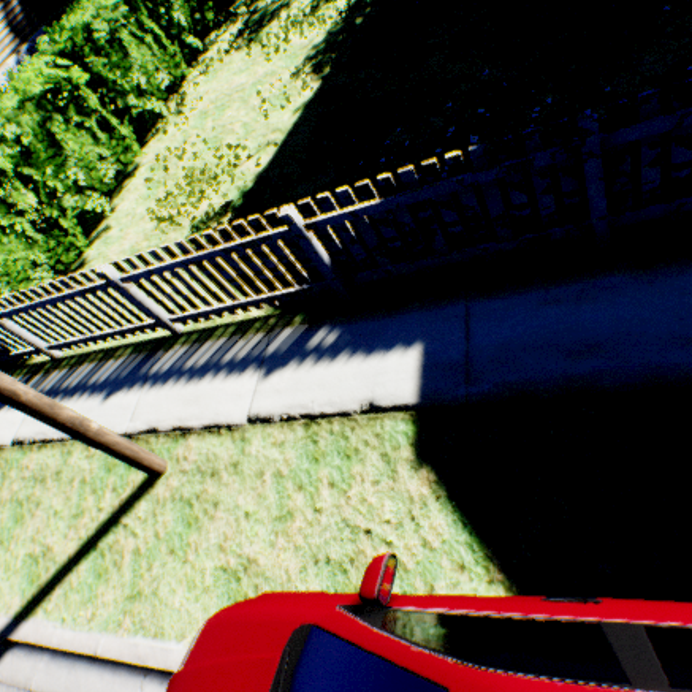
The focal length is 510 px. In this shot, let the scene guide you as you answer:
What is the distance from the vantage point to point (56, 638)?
465 centimetres

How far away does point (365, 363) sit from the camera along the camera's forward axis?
479cm

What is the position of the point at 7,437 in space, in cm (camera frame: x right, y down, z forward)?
(-468, 127, 699)

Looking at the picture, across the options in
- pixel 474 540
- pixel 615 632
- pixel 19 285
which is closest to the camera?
pixel 615 632

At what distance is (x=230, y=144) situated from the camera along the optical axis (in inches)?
358

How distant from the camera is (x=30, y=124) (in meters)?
8.39

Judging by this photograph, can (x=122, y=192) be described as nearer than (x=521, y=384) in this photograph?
No

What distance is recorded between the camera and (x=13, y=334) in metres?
7.25

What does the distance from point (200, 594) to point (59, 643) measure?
1.59 meters

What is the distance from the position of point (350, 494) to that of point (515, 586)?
140 cm

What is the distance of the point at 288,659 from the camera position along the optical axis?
8.28ft

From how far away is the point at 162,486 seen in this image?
5.10 metres

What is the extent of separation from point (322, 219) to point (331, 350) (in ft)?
4.22

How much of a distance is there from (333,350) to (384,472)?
147 centimetres

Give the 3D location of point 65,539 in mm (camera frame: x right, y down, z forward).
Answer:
(-2956, 2040, 5326)

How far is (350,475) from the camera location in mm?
4182

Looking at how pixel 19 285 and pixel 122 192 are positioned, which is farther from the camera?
pixel 122 192

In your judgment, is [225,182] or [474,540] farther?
[225,182]

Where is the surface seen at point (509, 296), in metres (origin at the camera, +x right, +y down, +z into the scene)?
(1.43, -0.43, 4.46)

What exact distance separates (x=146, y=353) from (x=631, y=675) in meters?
6.14

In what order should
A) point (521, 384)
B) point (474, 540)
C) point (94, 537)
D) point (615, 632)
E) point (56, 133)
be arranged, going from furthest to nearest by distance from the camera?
point (56, 133), point (94, 537), point (521, 384), point (474, 540), point (615, 632)

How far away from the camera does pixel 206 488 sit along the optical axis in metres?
4.82

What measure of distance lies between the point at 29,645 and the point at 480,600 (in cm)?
483
